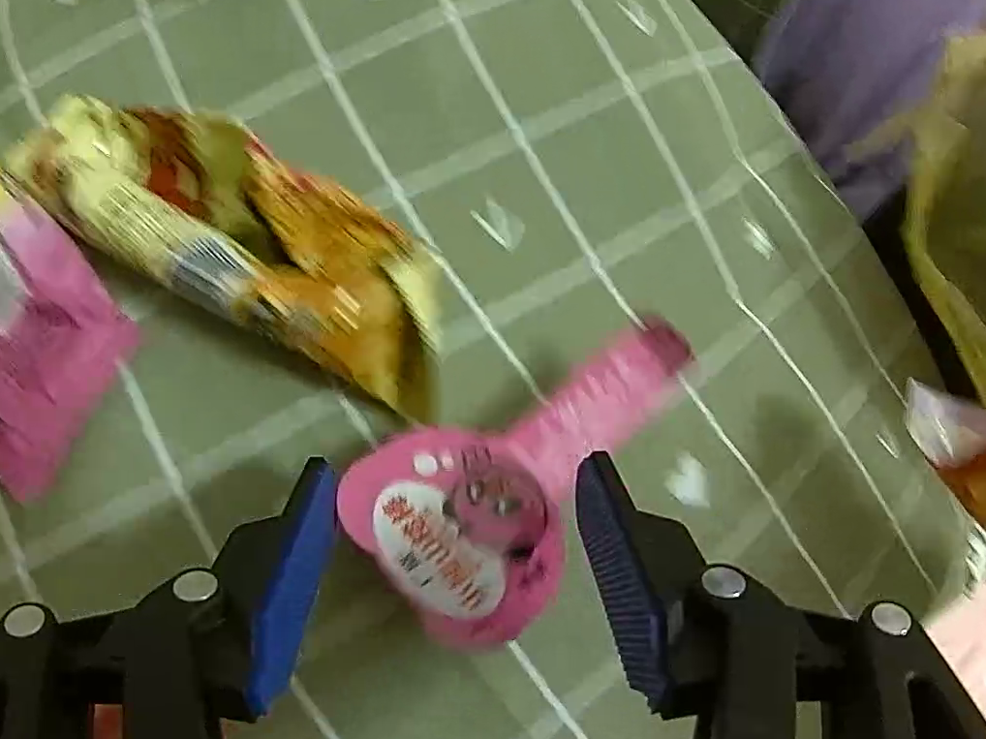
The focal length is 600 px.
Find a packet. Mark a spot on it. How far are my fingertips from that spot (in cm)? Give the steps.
Where the fingertips would meet: pixel (451, 486), depth ≈ 13.1 cm
Packet: pixel (305, 232), depth ≈ 13.8 cm
Ahead = object depth − fingertip depth = 13.8 − 13.1 = 0.7 cm
Right of the fingertips ≈ -3.5 cm
Down from the fingertips ≈ -5.8 cm
Straight-line distance = √(ahead² + right² + down²) = √(0.7² + (-3.5)² + (-5.8)²) = 6.8 cm
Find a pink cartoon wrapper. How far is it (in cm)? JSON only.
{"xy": [456, 512], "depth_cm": 11.9}
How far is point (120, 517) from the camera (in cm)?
12.1
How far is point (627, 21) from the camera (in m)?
0.20
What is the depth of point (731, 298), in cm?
19.8
